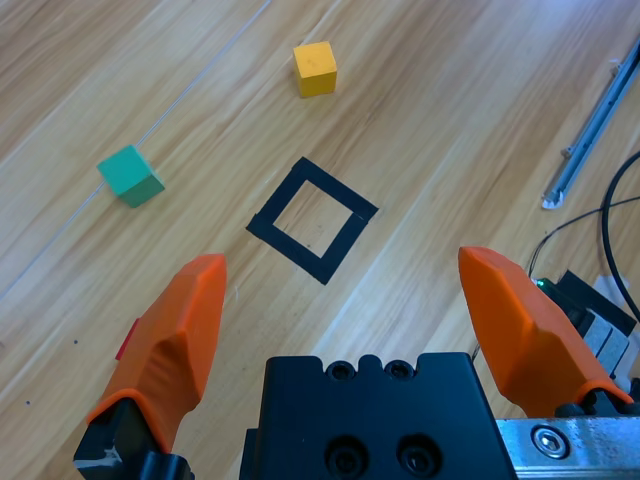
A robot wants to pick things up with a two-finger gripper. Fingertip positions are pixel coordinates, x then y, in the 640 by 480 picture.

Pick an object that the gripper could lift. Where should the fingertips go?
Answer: [[561, 147], [590, 165]]

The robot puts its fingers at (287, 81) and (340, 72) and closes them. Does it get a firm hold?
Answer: Yes

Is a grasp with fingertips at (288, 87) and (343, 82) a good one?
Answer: Yes

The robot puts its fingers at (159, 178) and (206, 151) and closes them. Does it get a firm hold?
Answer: No

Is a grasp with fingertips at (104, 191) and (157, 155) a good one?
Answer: Yes

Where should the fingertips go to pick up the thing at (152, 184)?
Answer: [[110, 198], [162, 164]]

